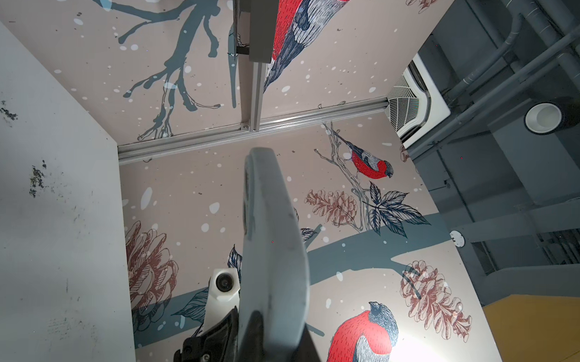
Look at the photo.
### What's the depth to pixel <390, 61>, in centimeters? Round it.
Maybe 79 centimeters.

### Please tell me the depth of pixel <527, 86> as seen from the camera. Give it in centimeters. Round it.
Maybe 167 centimeters.

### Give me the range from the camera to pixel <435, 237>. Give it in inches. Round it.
Pixel <435, 237> sits about 31 inches away.

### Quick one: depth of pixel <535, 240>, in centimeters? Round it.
Looks like 183 centimeters.

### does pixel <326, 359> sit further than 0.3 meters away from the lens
yes

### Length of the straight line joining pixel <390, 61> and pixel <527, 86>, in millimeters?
My estimate is 1521 millimeters.

